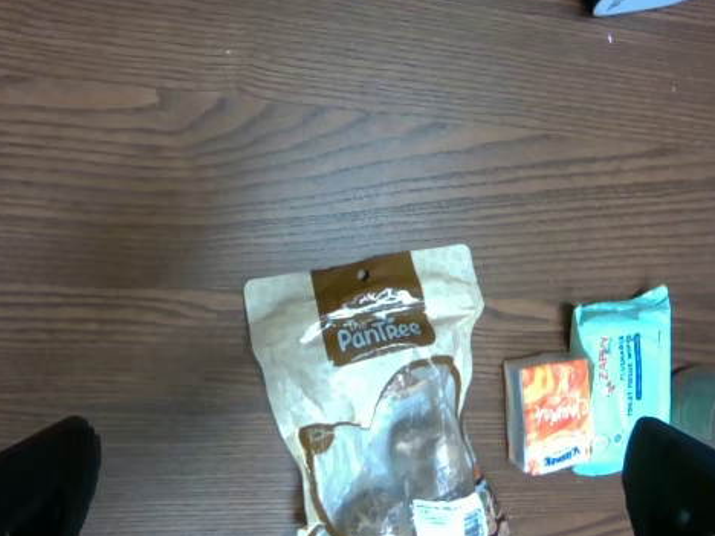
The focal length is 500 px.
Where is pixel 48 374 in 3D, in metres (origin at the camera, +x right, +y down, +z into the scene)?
(-0.186, 0.064, 0.294)

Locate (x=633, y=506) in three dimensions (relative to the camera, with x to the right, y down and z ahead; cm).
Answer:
(4.8, 4.1, 8.6)

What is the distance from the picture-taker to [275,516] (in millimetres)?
327

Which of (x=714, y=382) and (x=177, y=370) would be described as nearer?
(x=177, y=370)

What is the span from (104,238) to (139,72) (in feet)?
0.338

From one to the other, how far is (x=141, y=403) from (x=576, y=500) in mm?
321

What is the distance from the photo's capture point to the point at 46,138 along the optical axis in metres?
0.289

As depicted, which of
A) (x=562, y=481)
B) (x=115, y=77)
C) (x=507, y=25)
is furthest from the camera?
(x=562, y=481)

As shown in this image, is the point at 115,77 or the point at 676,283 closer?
the point at 115,77

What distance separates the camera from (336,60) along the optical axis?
32.2cm

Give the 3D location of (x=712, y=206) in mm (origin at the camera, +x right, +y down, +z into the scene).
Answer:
(277, -48, 386)

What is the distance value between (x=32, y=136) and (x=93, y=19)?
0.079 m

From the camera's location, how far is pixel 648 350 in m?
0.352

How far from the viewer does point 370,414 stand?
316 mm

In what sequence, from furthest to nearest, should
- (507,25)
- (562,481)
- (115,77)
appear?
(562,481) → (507,25) → (115,77)

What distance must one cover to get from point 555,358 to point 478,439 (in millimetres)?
79

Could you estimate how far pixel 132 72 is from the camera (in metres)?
0.297

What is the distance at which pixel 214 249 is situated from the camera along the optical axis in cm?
31.1

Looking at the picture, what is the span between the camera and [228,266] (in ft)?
1.027

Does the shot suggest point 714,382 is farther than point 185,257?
Yes

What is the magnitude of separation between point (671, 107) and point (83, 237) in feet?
1.387

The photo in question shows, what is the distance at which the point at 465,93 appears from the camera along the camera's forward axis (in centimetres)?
34.1

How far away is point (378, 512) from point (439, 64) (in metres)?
0.299
